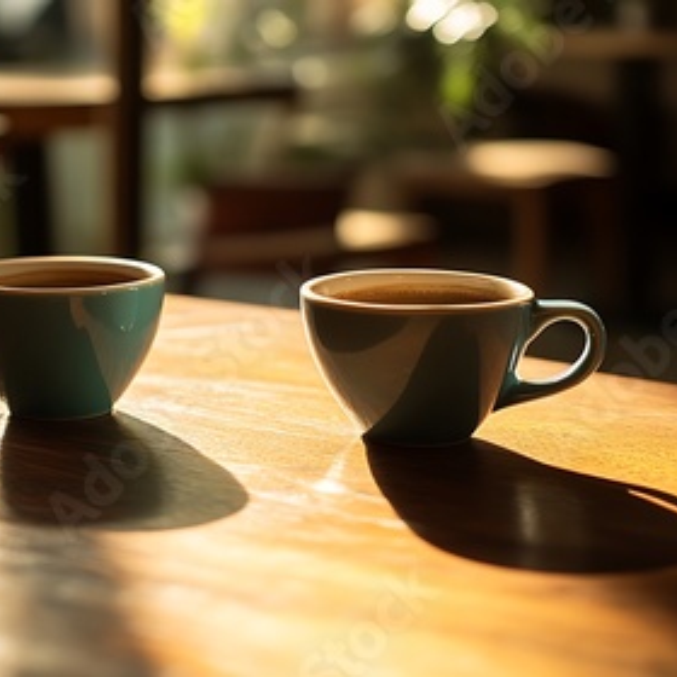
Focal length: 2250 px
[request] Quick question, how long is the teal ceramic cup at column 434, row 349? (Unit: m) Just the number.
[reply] 0.13
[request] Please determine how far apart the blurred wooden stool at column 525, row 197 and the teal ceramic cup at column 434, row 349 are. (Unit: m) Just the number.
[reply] 2.24
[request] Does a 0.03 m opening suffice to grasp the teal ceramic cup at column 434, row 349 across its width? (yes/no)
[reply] no
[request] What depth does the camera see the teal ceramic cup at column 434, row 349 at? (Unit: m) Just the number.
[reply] 0.96
